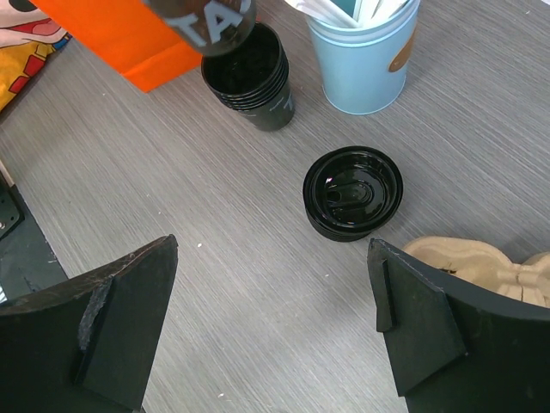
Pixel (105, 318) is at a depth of 3 inches.
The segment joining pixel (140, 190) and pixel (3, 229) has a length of 10 inches.
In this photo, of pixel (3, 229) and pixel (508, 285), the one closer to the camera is pixel (508, 285).
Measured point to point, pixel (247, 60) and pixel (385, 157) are 8 inches apart.
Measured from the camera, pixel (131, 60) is 18 inches away.
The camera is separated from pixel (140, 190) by 19 inches.
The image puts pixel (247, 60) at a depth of 15 inches.
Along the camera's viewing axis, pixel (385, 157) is 13 inches out.
